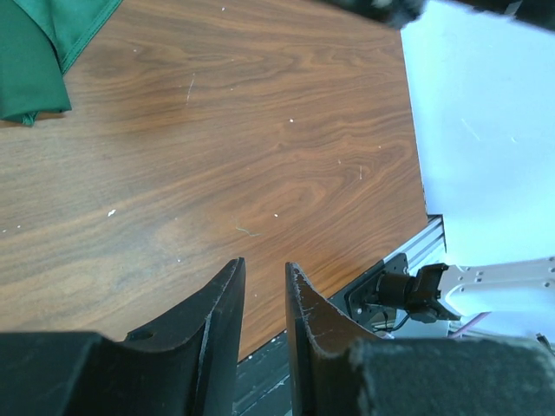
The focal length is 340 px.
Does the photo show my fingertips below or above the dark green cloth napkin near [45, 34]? Below.
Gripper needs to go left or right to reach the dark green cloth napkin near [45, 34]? Left.
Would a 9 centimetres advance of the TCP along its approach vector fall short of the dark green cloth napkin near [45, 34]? Yes.
